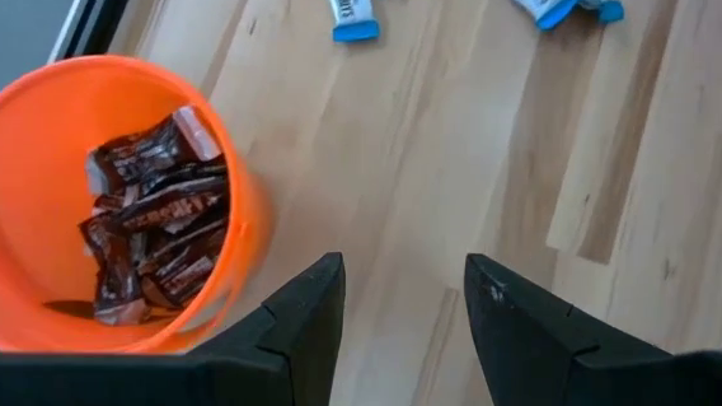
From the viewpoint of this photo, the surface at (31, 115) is 22 centimetres away.
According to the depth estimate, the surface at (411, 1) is 31 centimetres from the camera.
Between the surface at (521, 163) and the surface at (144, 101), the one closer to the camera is the surface at (144, 101).
